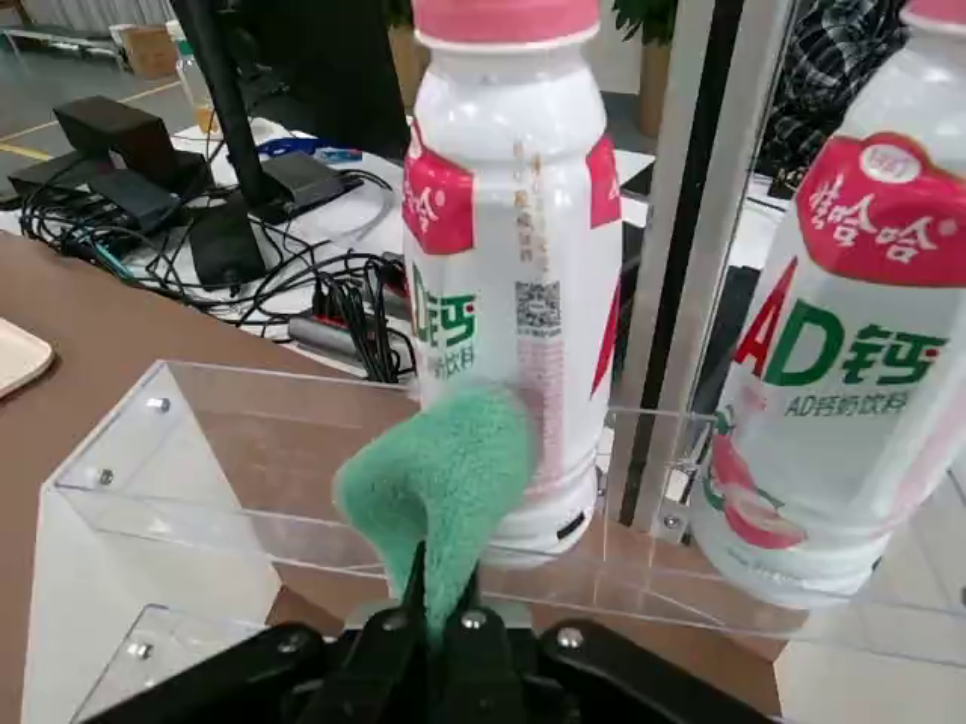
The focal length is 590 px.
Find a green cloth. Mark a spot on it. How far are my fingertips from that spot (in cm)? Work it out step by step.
Where the fingertips would meet: pixel (453, 569), depth ~ 15.6 cm
Green cloth: pixel (439, 483), depth ~ 14.2 cm
Forward = object depth - fingertip depth = 14.2 - 15.6 = -1.4 cm
Right of the fingertips ~ -0.2 cm
Down from the fingertips ~ -2.6 cm
Total distance = sqrt(forward**2 + right**2 + down**2) = sqrt((-1.4)**2 + (-0.2)**2 + (-2.6)**2) = 3.0 cm
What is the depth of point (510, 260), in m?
0.138
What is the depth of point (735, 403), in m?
0.183
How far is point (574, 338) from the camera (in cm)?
15.4
